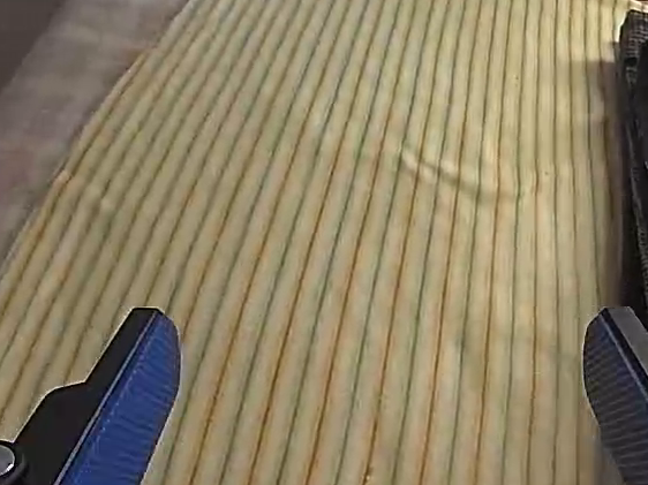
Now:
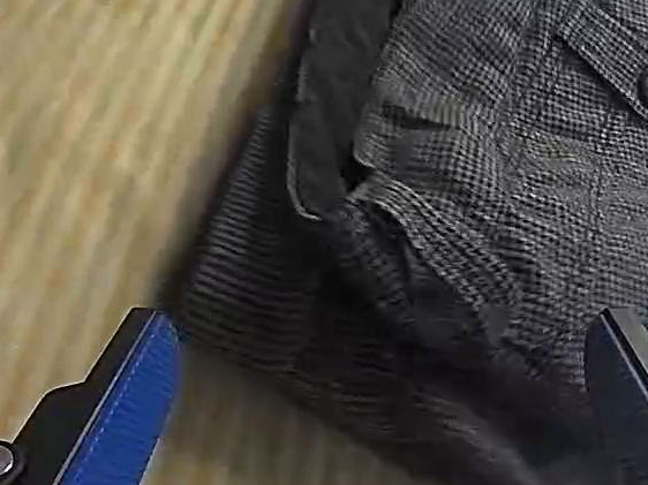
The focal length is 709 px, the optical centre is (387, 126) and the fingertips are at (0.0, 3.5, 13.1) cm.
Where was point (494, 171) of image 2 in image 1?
out of view
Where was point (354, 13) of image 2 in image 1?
out of view
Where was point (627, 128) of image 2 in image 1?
out of view
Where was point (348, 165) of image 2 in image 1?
out of view
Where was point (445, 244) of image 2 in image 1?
out of view
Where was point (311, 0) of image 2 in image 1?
[638, 158]
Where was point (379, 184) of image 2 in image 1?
out of view
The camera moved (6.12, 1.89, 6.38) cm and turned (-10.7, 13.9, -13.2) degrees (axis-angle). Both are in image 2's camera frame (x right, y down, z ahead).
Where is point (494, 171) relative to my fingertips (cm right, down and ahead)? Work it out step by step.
Same point in image 1: out of view, so can't triangulate
Estimated depth ~ 20.8 cm
Right of the camera = (x - centre x) * depth / focal length = (494 - 387) * 20.8 / 709 = 3.1 cm
Down from the camera = (y - centre y) * depth / focal length = (171 - 126) * 20.8 / 709 = 1.3 cm
Offset = (right, down, depth) - fingertips = (3.1, 1.3, 20.8) - (0.0, 3.5, 13.1) = (3.1, -2.2, 7.7) cm
Between the fingers? no
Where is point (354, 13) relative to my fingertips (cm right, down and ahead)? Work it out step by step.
Same point in image 1: out of view, so can't triangulate
Estimated depth ~ 23.8 cm
Right of the camera = (x - centre x) * depth / focal length = (354 - 387) * 23.8 / 709 = -1.1 cm
Down from the camera = (y - centre y) * depth / focal length = (13 - 126) * 23.8 / 709 = -3.8 cm
Offset = (right, down, depth) - fingertips = (-1.1, -3.8, 23.8) - (0.0, 3.5, 13.1) = (-1.1, -7.3, 10.7) cm
Between the fingers? no
